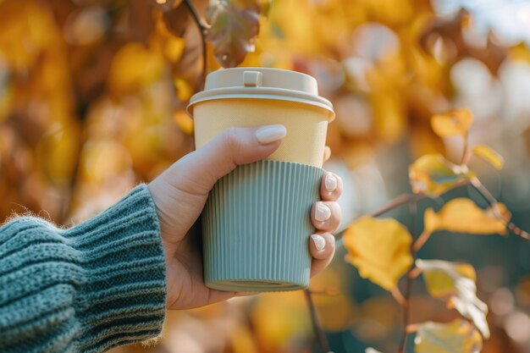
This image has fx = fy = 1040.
Prompt: Estimate how far from the lens the reusable coffee cup is. I need it in cm.
Response: 65.2

Prompt: I'm curious how long the reusable coffee cup is. I need it in cm.
Response: 13.9

Prompt: I'd like the real length of the white cup lid, please. I need it in cm.
Response: 8.4

